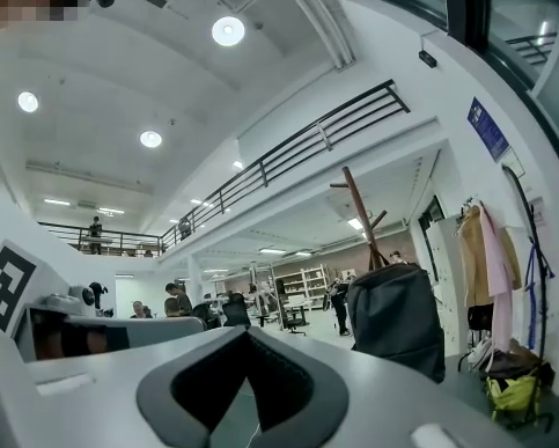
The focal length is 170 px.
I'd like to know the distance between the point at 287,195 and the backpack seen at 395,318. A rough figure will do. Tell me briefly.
2.5 m
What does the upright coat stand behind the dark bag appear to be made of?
It appears to be made of brown wood.
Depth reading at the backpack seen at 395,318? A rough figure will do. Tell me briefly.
Approximately 0.5 m.
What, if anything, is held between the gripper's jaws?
The gripper isn't holding anything; its jaws are open and empty.
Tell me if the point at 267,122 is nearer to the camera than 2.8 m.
no
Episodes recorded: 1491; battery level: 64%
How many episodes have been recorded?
1491 episodes
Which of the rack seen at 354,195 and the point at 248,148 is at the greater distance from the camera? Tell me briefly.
The point at 248,148 lies farther out.
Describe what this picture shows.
A wide-angle view over a gripper's dark jaws shows a bright, high-ceilinged workspace with a railed upper level, people in the background, a dark backpack, and coats hanging on the right.
